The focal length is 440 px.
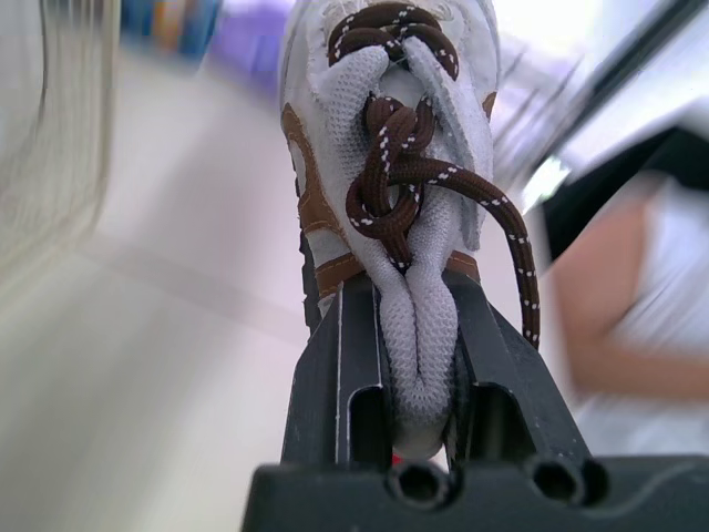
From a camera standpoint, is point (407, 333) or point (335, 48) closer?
point (407, 333)

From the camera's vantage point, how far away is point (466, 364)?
6.2 centimetres

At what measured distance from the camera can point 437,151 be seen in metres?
0.080

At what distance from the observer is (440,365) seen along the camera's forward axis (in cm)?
6.3

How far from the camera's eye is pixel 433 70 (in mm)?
80

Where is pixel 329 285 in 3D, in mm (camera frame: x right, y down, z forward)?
(-5, 4, 85)

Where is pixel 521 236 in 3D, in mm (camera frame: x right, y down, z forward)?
(31, -6, 82)

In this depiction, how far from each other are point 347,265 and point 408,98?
0.109 ft

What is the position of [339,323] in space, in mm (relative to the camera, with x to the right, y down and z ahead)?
(-3, 9, 68)

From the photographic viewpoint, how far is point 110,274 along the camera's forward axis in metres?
0.303

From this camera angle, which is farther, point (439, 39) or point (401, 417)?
point (439, 39)

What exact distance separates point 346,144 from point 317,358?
0.040 metres

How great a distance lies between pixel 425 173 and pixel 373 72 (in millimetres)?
23

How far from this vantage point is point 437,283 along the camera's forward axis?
0.225 ft

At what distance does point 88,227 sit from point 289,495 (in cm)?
32.6

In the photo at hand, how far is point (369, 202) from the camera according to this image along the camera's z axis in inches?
2.88

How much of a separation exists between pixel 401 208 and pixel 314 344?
0.086 feet

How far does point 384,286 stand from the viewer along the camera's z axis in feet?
0.232

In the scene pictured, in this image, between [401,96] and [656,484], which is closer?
[656,484]

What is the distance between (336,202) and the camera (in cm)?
8.3
